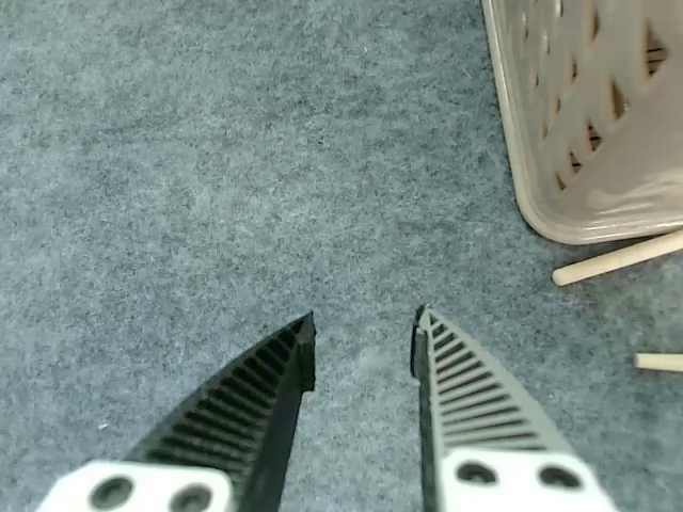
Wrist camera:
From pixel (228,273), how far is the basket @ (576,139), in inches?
Going straight from pixel (228,273) to the basket @ (576,139) covers 4.9in.
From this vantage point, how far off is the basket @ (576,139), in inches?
The picture puts the basket @ (576,139) at a depth of 4.5in.
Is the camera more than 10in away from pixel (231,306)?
no
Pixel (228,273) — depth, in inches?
From the viewpoint of this photo, pixel (228,273) is 7.2in away.
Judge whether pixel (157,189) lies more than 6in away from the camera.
yes
